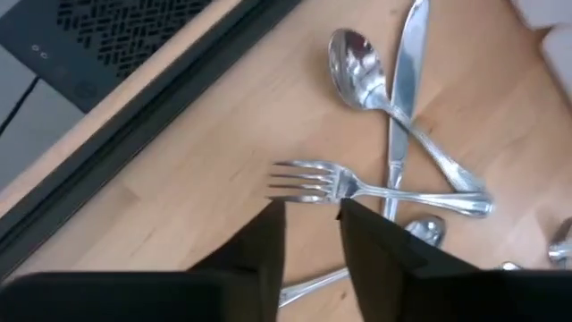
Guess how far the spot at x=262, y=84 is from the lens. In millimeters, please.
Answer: 177
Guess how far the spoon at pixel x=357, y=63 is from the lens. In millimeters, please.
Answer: 180
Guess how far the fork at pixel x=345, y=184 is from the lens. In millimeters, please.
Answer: 198
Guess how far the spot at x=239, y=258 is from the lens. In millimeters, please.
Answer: 62
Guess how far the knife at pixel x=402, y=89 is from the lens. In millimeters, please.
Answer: 200
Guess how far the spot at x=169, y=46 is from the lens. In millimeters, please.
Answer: 153
